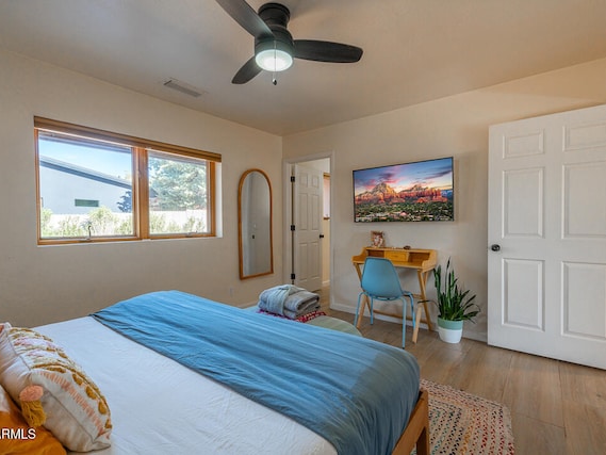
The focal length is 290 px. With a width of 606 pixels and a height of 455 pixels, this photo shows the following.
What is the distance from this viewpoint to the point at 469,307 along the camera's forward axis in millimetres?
2868

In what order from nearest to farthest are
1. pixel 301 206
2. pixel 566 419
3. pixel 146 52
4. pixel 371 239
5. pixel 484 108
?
pixel 566 419, pixel 146 52, pixel 484 108, pixel 371 239, pixel 301 206

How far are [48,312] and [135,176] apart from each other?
1.41m

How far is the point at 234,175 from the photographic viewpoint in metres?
3.70

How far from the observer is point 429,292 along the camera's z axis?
3.12 meters

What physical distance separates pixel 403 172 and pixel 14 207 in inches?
138

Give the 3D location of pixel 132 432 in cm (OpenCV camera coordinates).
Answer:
(-49, 58, 81)

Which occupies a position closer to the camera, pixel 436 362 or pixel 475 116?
pixel 436 362

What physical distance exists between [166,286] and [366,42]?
9.47ft

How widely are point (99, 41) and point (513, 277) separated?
3774 millimetres

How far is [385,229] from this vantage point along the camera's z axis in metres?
3.44

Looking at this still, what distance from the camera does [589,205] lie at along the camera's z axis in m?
2.28

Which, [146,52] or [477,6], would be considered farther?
[146,52]

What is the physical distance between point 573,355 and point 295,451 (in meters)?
2.73

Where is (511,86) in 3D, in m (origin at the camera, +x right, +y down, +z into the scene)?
(1.91, -1.29, 2.67)

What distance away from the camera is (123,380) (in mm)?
1061

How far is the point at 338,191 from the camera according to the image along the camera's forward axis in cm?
382

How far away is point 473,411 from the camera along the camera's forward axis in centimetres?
175

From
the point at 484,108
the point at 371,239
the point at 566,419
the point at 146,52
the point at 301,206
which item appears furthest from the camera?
the point at 301,206

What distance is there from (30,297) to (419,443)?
2.83 metres

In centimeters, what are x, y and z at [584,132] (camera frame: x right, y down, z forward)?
(219, -74, 228)

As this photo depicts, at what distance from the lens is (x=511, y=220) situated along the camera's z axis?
102 inches
